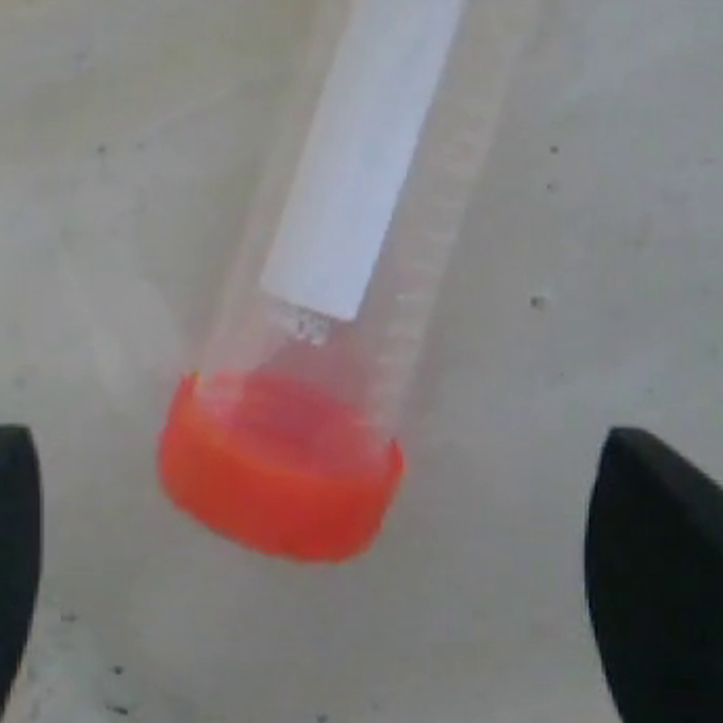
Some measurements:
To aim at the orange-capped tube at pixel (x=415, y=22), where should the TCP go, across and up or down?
right 1.4 cm / up 4.7 cm
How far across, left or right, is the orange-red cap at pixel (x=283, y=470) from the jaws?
left 0.5 cm
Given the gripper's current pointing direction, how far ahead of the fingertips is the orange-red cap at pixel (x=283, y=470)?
1.3 cm
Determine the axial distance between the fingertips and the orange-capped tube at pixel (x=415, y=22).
5.1 cm
